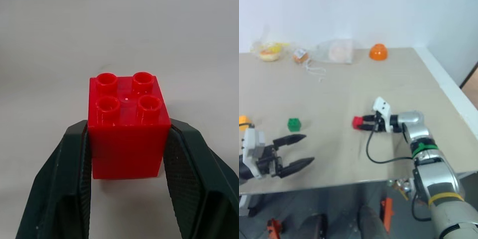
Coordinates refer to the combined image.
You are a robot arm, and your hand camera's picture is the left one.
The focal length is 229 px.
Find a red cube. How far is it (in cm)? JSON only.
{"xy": [127, 130], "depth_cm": 8.1}
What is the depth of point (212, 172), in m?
0.06
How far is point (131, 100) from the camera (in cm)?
9.0
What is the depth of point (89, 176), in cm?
7.4
